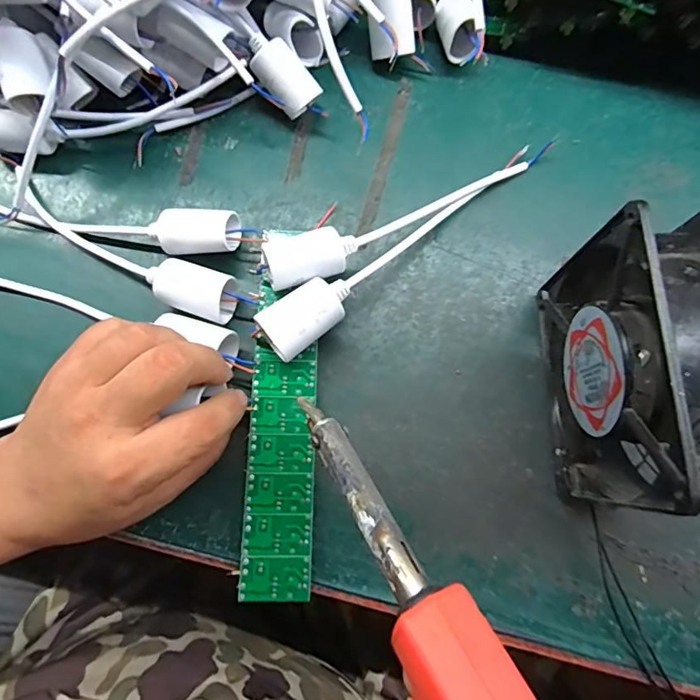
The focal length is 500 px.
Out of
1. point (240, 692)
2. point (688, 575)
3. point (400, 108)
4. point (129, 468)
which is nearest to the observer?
point (129, 468)

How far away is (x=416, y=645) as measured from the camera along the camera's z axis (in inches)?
6.31

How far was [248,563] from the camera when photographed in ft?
0.86

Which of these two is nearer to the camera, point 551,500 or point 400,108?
point 551,500

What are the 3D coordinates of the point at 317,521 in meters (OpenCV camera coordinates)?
(-0.018, 0.094, 0.282)

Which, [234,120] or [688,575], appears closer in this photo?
[688,575]

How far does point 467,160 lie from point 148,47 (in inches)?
8.69

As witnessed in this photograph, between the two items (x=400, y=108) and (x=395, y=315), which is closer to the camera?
(x=395, y=315)

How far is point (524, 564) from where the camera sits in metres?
0.28

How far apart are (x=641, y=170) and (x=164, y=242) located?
31.4 centimetres

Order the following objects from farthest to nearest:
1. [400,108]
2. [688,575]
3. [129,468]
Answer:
1. [400,108]
2. [688,575]
3. [129,468]

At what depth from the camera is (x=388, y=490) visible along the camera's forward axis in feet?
0.93

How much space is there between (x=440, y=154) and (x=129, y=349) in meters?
0.23

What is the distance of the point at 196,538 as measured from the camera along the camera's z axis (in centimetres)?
28.1

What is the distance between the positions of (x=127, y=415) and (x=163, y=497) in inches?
2.27

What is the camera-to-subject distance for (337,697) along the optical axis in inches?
13.94

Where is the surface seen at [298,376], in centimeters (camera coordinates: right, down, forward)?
(-2.9, 1.4, 28.3)

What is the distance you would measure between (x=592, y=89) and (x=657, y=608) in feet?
1.08

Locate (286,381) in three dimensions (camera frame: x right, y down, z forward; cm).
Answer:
(-3.6, 1.7, 28.2)

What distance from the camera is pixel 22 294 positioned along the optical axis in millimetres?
312

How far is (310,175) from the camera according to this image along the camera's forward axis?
32.8 centimetres

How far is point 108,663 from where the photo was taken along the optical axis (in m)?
0.32

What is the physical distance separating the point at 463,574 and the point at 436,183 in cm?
23.7
